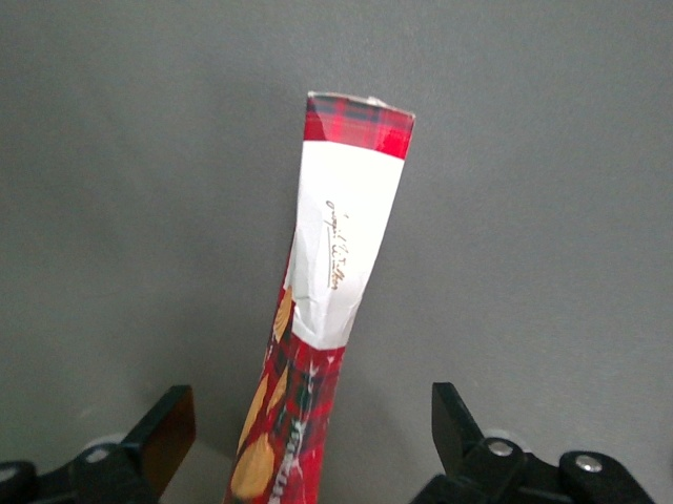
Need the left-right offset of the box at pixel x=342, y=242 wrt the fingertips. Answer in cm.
1.3 centimetres right.
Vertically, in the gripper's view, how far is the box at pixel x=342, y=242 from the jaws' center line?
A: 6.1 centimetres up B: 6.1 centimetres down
A: 6.1 centimetres up
